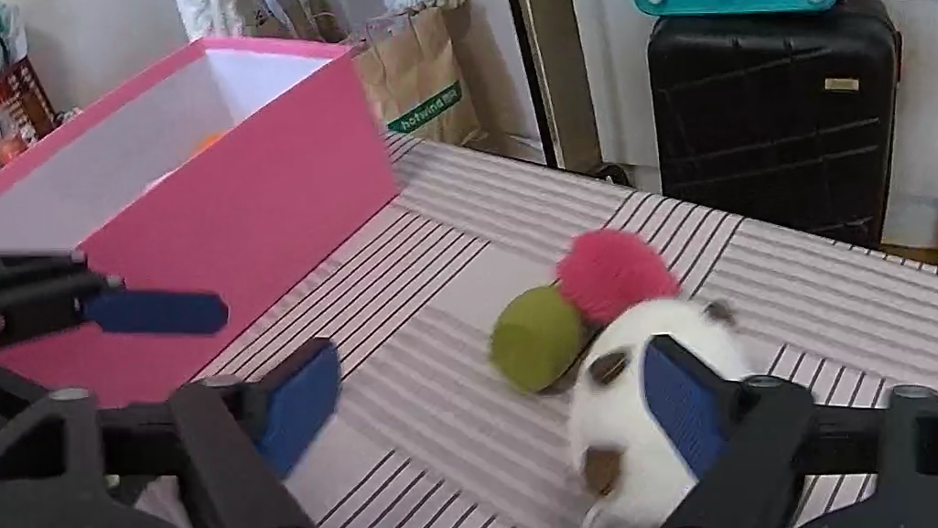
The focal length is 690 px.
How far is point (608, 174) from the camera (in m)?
1.346
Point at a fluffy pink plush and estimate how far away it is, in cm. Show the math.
Pixel: (607, 271)
Opposite edges: (562, 293), (657, 253)
Size in pixels = sqrt((657 - 562)^2 + (293 - 253)^2) = 103 px
Real size: about 4.6 cm
Distance = focal length * real size / size in pixels = 690 * 4.6 / 103 = 30.8 cm
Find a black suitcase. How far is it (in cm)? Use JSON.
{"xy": [774, 110], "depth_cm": 85.6}
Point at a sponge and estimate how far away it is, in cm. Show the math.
Pixel: (541, 332)
Opposite edges: (502, 371), (573, 305)
Size in pixels = sqrt((573 - 502)^2 + (371 - 305)^2) = 97 px
Real size: about 4.4 cm
Distance = focal length * real size / size in pixels = 690 * 4.4 / 97 = 31.3 cm
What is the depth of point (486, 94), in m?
1.568
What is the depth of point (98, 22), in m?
1.422
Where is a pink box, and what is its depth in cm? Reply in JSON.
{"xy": [241, 217], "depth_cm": 36.4}
